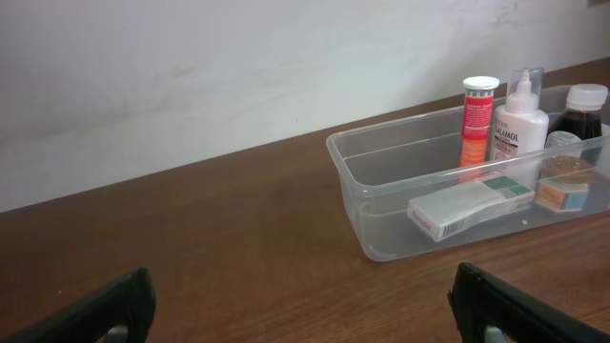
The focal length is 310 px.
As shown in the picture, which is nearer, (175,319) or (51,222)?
(175,319)

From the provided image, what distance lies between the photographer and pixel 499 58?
69.3cm

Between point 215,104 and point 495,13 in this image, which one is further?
point 495,13

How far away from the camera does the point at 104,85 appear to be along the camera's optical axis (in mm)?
526

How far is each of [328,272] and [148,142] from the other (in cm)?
44.7

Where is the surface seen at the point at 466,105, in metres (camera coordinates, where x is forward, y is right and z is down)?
(0.342, 0.178, -0.074)

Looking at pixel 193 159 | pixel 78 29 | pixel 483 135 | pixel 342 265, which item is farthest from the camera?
pixel 193 159

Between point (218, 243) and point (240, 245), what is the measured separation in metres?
0.03

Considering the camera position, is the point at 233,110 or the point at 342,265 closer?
the point at 342,265

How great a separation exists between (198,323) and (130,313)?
244mm

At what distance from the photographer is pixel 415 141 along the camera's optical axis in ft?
1.28

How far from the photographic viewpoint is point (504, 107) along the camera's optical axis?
0.35 metres

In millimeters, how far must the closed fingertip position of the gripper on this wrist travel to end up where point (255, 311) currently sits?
230

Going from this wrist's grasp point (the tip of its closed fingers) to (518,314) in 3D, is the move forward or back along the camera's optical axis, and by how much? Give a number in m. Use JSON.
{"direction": "back", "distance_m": 0.029}

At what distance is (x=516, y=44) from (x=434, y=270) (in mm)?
643

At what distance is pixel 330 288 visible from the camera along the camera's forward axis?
30.5 cm

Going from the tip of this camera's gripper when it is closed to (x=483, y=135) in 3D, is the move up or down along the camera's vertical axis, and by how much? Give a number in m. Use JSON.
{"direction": "up", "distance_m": 0.075}

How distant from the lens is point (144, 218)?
473mm

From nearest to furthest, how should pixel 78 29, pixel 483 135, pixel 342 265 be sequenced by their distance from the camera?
pixel 342 265 → pixel 483 135 → pixel 78 29

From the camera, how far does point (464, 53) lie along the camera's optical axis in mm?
667

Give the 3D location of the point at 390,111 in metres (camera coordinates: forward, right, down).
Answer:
(0.682, 0.185, -0.133)

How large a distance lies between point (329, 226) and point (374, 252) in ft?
0.27

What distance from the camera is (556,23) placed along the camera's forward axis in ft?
2.25

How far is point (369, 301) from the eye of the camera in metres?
0.28

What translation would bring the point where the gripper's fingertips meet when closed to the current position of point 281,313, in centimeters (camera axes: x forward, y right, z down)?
(19.3, -2.2, 9.9)

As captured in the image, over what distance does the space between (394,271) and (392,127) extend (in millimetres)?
171

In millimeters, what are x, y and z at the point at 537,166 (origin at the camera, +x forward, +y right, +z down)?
(279, 210, -5)
